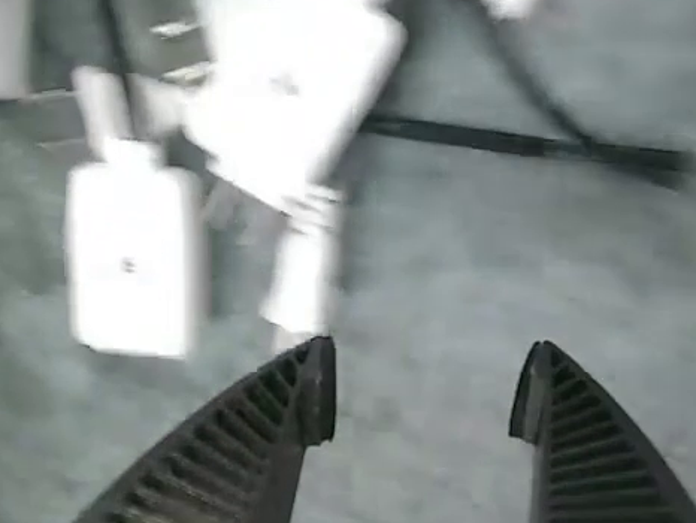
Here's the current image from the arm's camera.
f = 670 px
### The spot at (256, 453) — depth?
0.099 m

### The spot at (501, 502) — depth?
0.209 m

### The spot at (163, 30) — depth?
0.190 m

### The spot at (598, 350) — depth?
0.197 m

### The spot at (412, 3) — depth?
0.184 m

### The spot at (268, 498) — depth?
0.095 m

